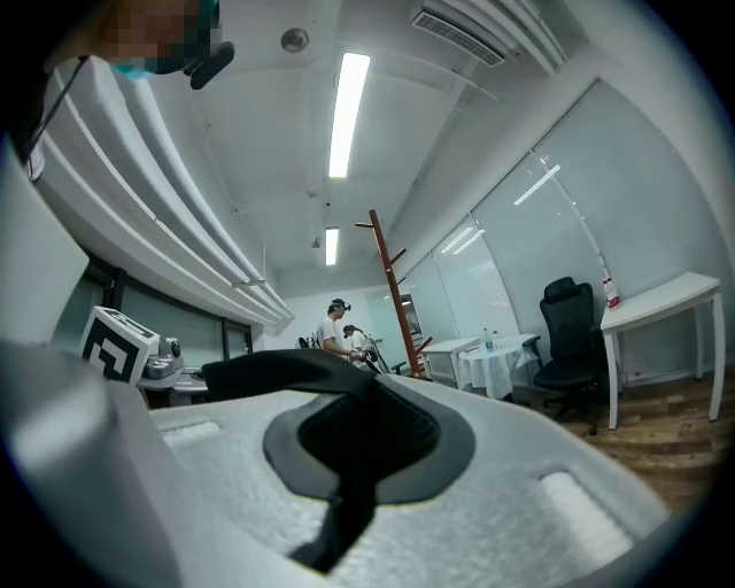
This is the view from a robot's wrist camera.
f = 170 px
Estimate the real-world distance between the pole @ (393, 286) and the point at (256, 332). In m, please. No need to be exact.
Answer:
3.3m
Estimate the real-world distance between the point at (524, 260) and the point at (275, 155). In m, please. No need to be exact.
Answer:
3.2m
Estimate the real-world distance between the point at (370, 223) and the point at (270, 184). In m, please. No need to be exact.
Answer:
2.1m
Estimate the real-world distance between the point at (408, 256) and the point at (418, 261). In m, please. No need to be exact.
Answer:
0.4m
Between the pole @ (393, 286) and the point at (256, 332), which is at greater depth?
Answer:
the point at (256, 332)
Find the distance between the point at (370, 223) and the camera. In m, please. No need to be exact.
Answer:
3.6m
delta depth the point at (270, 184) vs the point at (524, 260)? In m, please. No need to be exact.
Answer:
0.5m
